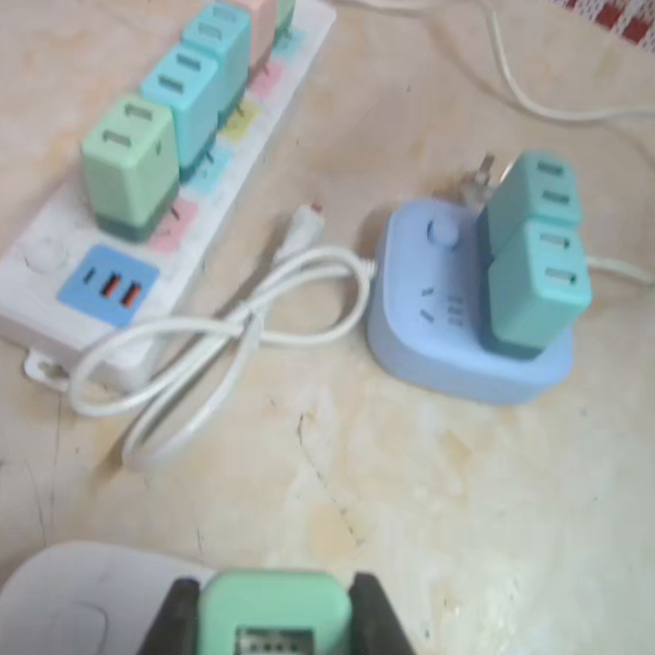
For horizontal centring in the image, the blue socket block at column 107, row 288 has to move to the right.
As the camera sees it, getting the white power strip at column 23, row 285 to the blue socket block at column 107, row 288 takes a move of 1.3 inches right, 0.0 inches down and 0.3 inches forward.
